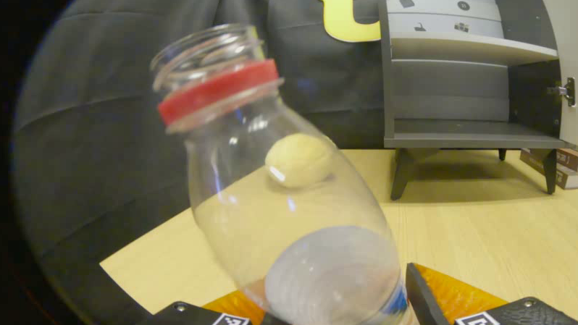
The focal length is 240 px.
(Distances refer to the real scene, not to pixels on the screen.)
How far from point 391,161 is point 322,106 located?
355mm

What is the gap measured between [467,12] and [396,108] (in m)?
0.442

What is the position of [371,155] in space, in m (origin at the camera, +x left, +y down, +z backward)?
(-0.259, -0.023, -0.685)

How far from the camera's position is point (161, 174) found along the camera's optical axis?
2.517 ft

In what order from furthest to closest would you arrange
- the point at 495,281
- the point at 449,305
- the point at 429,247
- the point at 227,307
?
the point at 429,247, the point at 495,281, the point at 227,307, the point at 449,305

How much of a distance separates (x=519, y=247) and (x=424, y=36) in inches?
15.98

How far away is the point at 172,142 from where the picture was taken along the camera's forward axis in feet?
2.645

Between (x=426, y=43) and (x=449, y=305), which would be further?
(x=426, y=43)

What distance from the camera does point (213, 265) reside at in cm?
29.3

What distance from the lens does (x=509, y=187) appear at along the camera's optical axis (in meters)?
0.313

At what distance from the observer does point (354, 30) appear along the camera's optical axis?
66.0 centimetres

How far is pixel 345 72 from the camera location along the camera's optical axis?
2.373ft

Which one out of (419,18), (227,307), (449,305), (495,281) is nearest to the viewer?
(449,305)

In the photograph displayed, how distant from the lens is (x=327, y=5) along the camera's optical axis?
686 mm

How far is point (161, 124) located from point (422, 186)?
0.869 meters

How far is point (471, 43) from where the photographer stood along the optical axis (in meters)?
0.249

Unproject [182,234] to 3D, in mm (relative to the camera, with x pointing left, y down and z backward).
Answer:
(211, 148, -381)

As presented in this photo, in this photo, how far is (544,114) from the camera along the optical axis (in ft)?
0.785

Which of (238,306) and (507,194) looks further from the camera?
(507,194)

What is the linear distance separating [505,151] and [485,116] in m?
0.148

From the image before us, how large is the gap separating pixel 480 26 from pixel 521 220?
2.082ft

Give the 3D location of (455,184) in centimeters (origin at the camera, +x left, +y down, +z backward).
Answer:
(-34.9, 6.0, -39.3)
